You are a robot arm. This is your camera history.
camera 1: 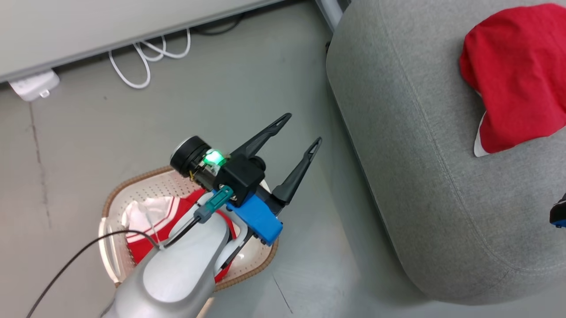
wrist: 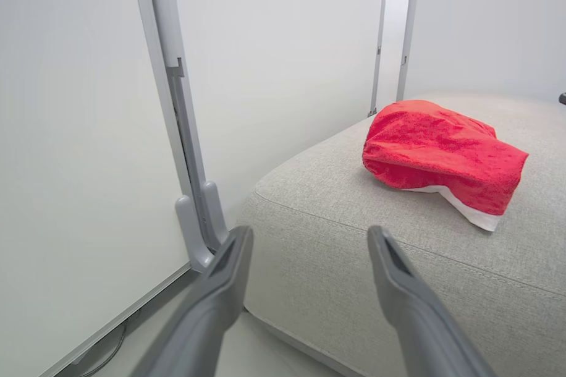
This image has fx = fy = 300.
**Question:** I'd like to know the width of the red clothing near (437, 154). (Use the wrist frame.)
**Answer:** About 11.0 cm.

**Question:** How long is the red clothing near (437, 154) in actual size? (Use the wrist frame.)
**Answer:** About 18.7 cm.

